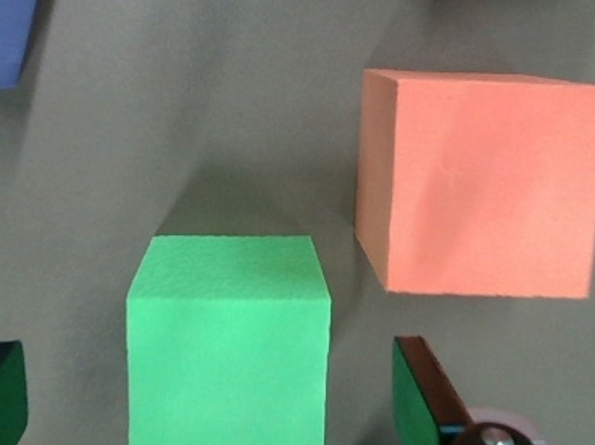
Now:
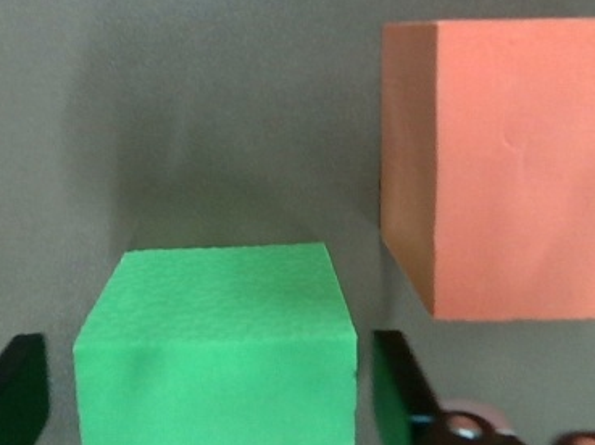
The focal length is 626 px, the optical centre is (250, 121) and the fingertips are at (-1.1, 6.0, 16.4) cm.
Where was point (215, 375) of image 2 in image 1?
[227, 324]
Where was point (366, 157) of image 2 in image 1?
[346, 171]
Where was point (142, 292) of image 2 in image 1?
[171, 265]
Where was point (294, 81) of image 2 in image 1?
[293, 109]
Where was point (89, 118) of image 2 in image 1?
[131, 130]
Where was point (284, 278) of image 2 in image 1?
[279, 260]
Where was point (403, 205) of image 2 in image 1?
[370, 209]
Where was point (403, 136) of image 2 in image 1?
[373, 157]
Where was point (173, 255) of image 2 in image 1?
[192, 240]
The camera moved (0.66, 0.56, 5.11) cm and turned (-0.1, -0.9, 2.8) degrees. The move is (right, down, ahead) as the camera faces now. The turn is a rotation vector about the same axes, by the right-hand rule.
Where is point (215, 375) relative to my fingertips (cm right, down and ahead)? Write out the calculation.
Same point in image 1: (227, 324)
Lens distortion: small
Without the rotation = (227, 324) rotated by (0.1, 0.9, -2.8) degrees = (247, 323)
Disparity in y = 323 - 375 = -52 px
Pixels from centre = 323 - 121 = 202 px
Depth = (focal length * move down - pixels from centre * move ahead) / disparity = (626 * 0.56 - 202 * 5.11) / (-52) = (350.56 - 1032.22) / (-52) = -681.66 / (-52) = 13.1 cm
Right of the camera = (x - centre x) * depth / focal length = (215 - 250) * 13.1 / 626 = -0.7 cm
Down from the camera = (y - centre y) * depth / focal length = (375 - 121) * 13.1 / 626 = 5.3 cm
From the fingertips = (right, down, depth) - fingertips = (-0.7, 5.3, 13.1) - (-1.1, 6.0, 16.4) = (0.4, -0.7, -3.3) cm
Between the fingers? maybe
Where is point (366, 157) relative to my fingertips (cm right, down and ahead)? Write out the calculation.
Same point in image 1: (346, 171)
Lens distortion: small
Without the rotation = (346, 171) rotated by (0.1, 0.9, -2.8) degrees = (358, 165)
Disparity in x = 358 - 366 = -8 px, too small to triangulate
Depth by eye ≈ 18.4 cm
Right of the camera = (x - centre x) * depth / focal length = (366 - 250) * 18.4 / 626 = 3.4 cm
Down from the camera = (y - centre y) * depth / focal length = (157 - 121) * 18.4 / 626 = 1.1 cm
From the fingertips = (right, down, depth) - fingertips = (3.4, 1.1, 18.4) - (-1.1, 6.0, 16.4) = (4.5, -4.9, 2.0) cm
Between the fingers? no
